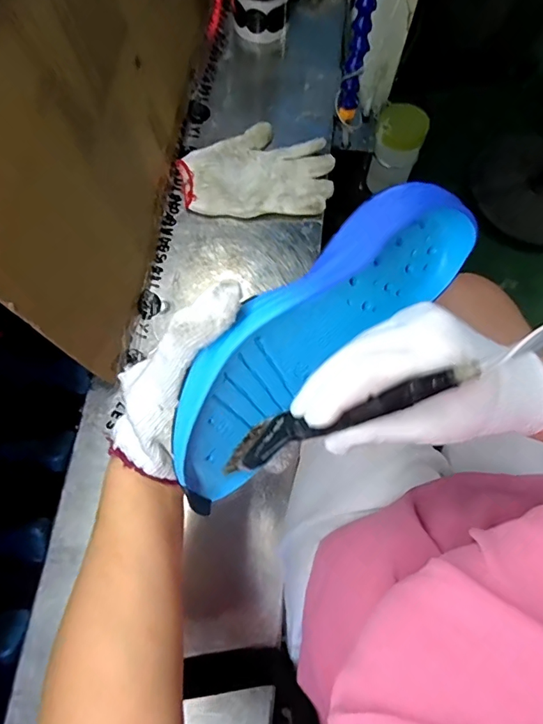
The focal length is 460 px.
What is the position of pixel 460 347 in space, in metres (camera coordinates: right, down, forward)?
(0.097, -0.007, 0.238)

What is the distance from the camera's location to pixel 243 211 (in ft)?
1.913

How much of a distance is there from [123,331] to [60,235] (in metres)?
0.157

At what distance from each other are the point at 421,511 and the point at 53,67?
1.436 ft

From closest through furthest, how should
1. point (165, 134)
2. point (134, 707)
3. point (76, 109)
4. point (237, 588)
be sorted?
point (134, 707) < point (76, 109) < point (237, 588) < point (165, 134)

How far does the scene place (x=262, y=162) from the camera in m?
0.597

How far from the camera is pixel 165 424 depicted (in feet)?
0.873

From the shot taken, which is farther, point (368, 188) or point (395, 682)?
point (368, 188)

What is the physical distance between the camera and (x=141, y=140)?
19.48 inches

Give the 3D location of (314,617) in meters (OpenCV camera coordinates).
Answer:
(0.036, 0.212, 0.383)

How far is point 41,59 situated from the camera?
314mm

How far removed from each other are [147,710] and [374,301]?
268 millimetres

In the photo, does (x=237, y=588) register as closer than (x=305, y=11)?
Yes

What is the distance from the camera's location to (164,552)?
0.924ft

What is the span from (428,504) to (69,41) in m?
0.457

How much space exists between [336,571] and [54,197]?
1.232ft

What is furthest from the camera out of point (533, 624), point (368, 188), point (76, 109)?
point (368, 188)

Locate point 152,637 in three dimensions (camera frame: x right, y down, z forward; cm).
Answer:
(-6.7, 15.4, 25.9)

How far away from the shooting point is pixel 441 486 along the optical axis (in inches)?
16.40

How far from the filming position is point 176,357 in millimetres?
255

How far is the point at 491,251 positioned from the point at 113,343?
1.232 m

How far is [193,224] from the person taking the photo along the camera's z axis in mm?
582

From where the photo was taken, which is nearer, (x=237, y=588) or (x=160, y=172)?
(x=237, y=588)
